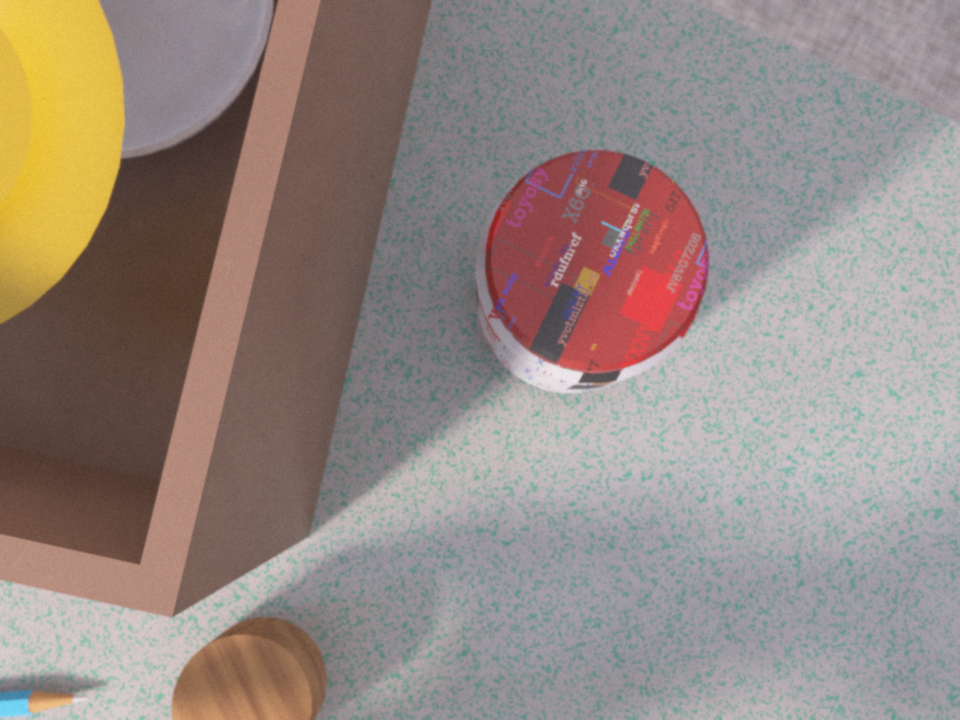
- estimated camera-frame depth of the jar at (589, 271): 29 cm
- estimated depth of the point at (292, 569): 38 cm
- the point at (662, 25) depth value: 40 cm
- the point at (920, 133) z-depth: 40 cm
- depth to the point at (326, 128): 26 cm
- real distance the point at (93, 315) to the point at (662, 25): 29 cm
